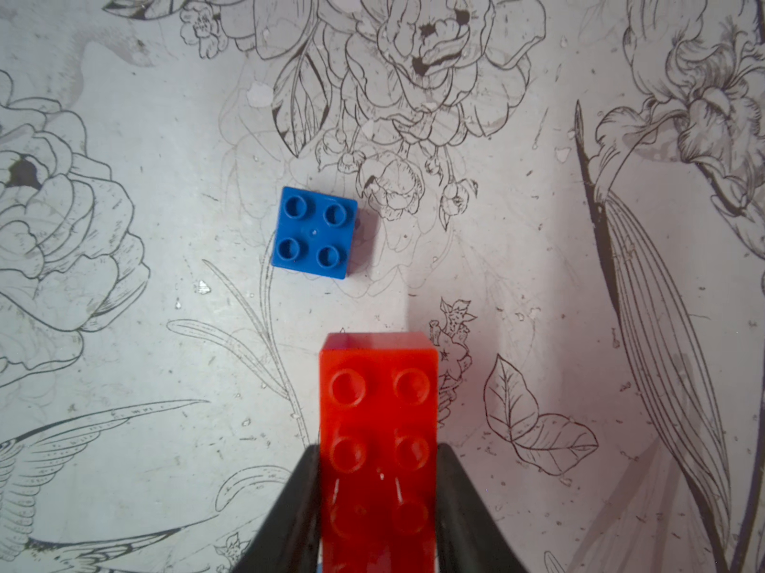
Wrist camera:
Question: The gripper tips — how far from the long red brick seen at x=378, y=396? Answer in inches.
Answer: 1 inch.

